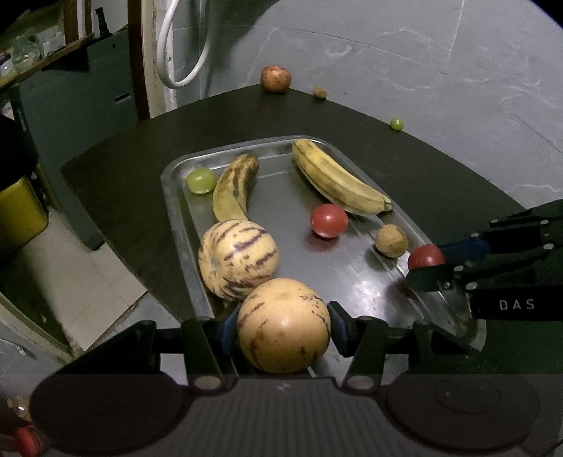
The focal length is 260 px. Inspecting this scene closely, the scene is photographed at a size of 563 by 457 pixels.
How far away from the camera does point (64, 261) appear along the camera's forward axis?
945 mm

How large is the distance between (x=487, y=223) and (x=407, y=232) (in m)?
0.18

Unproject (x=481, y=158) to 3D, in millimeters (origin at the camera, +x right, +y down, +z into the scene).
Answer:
(365, -158, 359)

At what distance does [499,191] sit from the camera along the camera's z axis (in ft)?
1.16

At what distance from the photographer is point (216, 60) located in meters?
0.56

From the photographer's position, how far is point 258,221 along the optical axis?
0.23 meters

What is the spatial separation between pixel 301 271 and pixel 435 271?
0.10m

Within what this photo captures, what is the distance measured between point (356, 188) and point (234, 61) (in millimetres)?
546

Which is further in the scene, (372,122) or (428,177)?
(372,122)

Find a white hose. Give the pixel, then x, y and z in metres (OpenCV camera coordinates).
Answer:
(161, 55), at (-0.249, -0.382, 0.380)

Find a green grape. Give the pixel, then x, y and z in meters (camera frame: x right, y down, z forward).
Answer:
(397, 124), at (0.207, -0.219, 0.410)

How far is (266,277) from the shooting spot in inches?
6.16

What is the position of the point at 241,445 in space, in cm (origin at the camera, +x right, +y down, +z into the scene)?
(-0.8, 3.8, 3.8)

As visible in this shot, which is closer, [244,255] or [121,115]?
[244,255]

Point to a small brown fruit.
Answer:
[319,92]

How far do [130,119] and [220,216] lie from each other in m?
1.02

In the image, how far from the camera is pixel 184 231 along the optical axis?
0.19 meters

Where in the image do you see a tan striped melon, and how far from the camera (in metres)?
(283, 325), 0.114 metres

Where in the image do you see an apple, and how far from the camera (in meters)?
(275, 78), 0.428 meters

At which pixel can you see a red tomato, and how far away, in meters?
[426, 256], 0.174 meters

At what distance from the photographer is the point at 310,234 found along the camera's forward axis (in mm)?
226

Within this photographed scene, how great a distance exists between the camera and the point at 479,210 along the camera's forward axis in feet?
0.98

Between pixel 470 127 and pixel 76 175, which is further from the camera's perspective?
pixel 470 127
